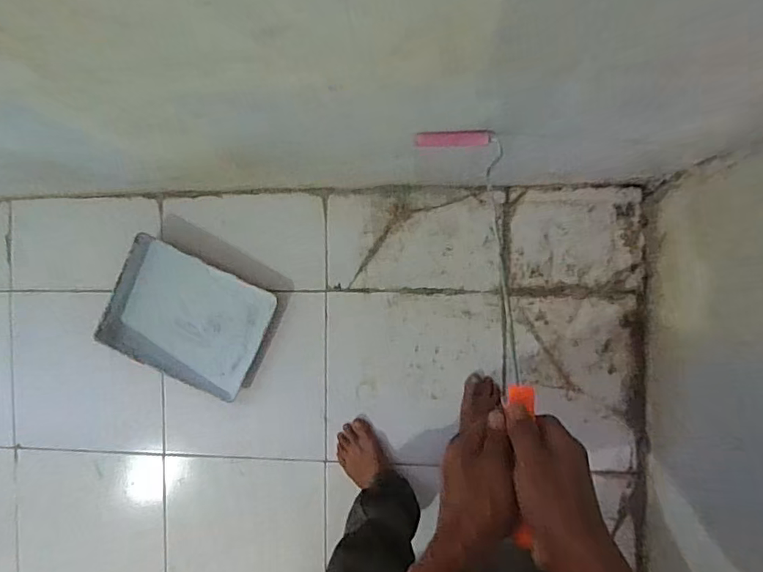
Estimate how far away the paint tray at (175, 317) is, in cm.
124.4
